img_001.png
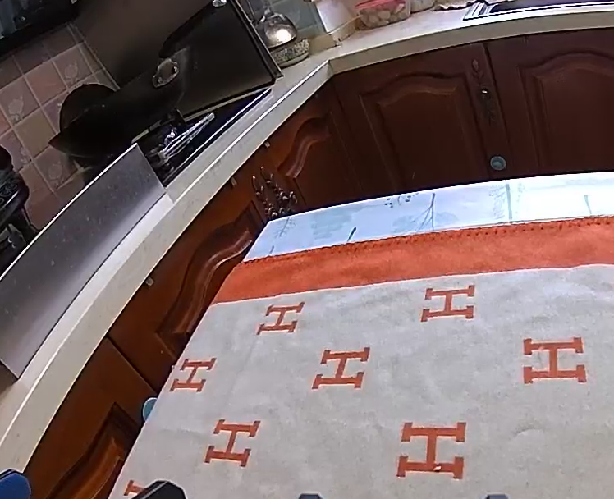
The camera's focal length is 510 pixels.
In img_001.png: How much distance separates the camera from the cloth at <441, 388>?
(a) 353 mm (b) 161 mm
a

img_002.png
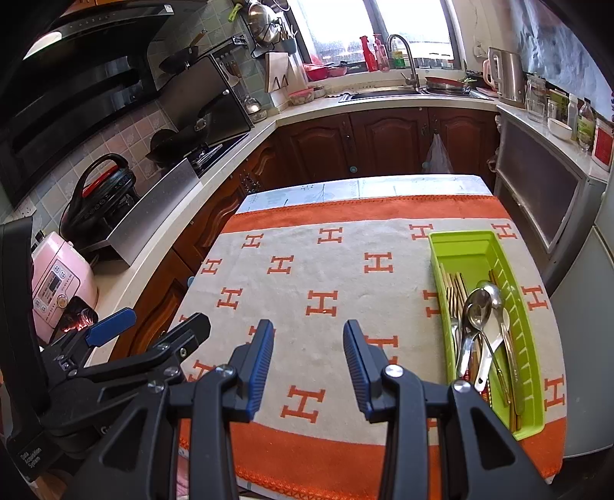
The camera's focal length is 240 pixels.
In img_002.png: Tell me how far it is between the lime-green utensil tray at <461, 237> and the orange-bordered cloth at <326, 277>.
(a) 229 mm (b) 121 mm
a

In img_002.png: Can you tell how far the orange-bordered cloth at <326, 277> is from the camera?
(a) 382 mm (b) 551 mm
a

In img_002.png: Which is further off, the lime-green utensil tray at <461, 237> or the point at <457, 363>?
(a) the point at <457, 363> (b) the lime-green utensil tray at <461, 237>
b

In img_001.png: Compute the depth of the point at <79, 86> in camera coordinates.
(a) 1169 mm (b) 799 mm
a

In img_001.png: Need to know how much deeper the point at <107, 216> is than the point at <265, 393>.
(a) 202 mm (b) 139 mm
a

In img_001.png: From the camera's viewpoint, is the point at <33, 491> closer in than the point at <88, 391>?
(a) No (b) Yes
b

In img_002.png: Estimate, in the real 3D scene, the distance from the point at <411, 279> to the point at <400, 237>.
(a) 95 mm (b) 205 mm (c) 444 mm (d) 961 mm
a

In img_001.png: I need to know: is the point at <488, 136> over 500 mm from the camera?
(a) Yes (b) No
a

